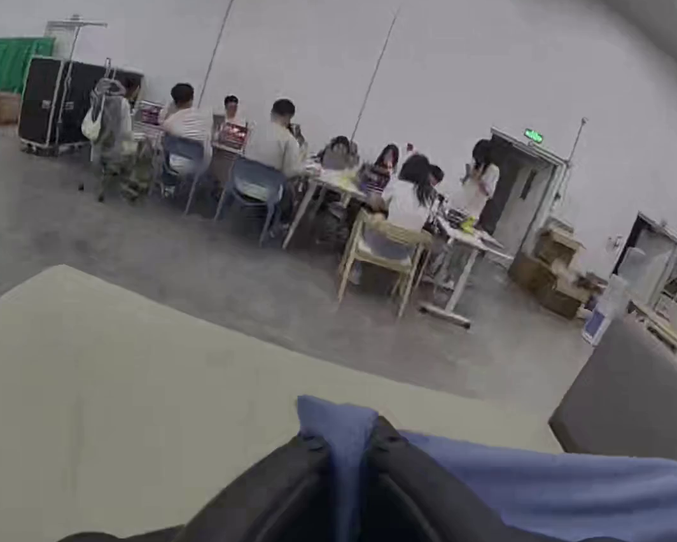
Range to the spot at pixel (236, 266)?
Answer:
Depth: 275.9 cm.
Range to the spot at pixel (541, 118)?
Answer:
Depth: 514.3 cm.
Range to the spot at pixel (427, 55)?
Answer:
Depth: 490.3 cm.
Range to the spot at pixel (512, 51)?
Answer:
Depth: 477.3 cm.
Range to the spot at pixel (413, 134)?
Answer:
Depth: 536.8 cm.
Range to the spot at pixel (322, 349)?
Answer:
Depth: 215.2 cm.
